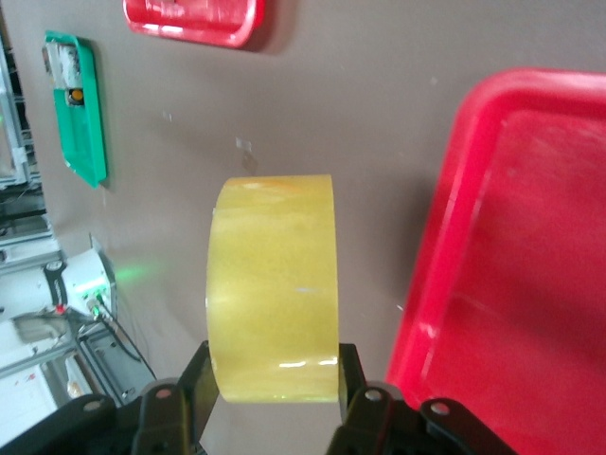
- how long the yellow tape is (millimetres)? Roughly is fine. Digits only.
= 89
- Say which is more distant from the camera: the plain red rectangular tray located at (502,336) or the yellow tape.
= plain red rectangular tray
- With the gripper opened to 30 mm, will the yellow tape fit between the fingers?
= nope
